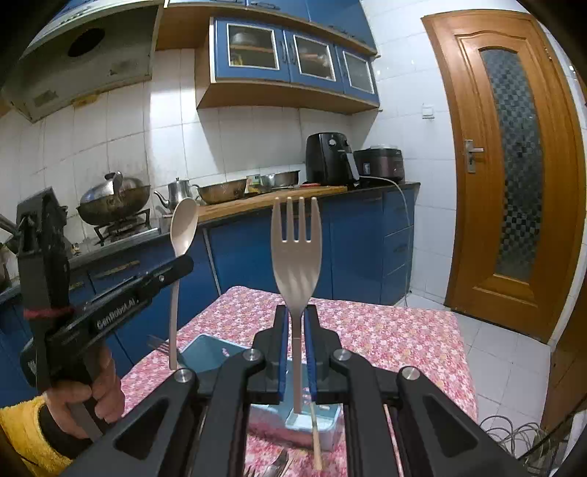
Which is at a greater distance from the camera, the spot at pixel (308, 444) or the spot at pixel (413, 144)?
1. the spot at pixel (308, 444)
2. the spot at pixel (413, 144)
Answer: 2
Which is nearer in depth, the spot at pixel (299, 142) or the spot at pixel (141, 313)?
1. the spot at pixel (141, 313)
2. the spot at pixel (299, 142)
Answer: 1
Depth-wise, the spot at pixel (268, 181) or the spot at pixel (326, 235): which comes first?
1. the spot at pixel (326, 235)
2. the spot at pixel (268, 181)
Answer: 1
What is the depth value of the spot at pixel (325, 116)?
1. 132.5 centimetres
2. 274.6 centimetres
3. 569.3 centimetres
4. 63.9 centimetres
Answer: 1
